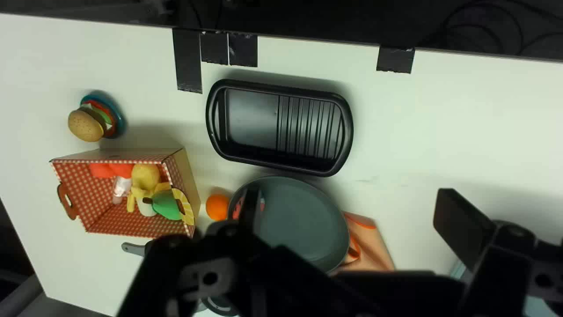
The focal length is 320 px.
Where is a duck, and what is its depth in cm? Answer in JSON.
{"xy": [144, 177], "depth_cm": 64.1}
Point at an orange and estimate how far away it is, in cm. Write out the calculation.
Position in the image: (217, 206)
Edge pixels: (205, 207), (228, 207)
Span in the image = 228 - 205 = 23 px
Actual span ≈ 4.7 cm
Distance from the camera = focal length · actual span / span in the image = 320 · 4.7 / 23 = 65.4 cm
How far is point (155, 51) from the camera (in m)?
0.571
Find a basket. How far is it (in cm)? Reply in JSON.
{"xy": [158, 226], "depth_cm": 69.7}
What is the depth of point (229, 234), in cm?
11.3
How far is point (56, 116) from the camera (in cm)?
70.4
